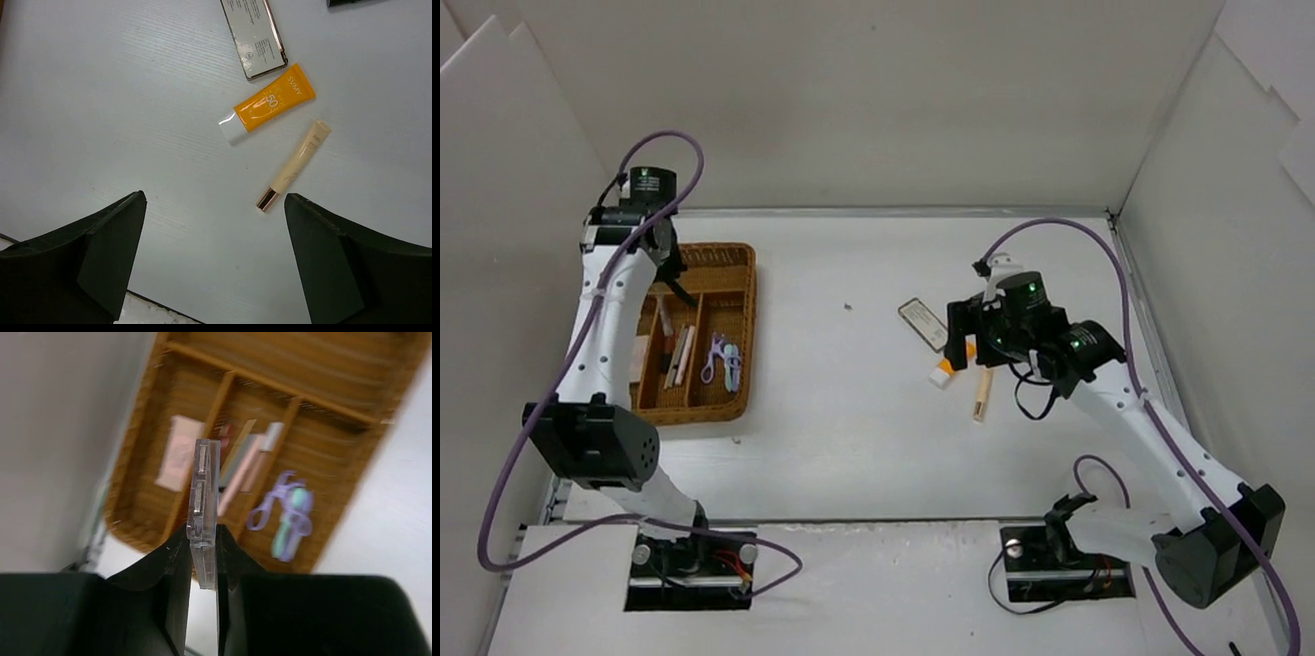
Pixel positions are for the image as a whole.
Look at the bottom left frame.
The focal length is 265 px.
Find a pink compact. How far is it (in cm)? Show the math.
Pixel: (178, 453)
Opposite edges: (165, 488), (189, 417)
Apparent span = √((189 − 165)² + (488 − 417)²) = 75 px
Real span ≈ 10.8 cm
Distance from the camera = focal length × real span / apparent span = 265 × 10.8 / 75 = 38.2 cm
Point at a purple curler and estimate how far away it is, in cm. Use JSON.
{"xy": [286, 515], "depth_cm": 36.5}
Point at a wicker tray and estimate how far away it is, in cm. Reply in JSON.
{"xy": [138, 477], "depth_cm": 40.7}
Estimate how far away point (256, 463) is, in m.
0.37
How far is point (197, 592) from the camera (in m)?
0.43
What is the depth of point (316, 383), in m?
0.34
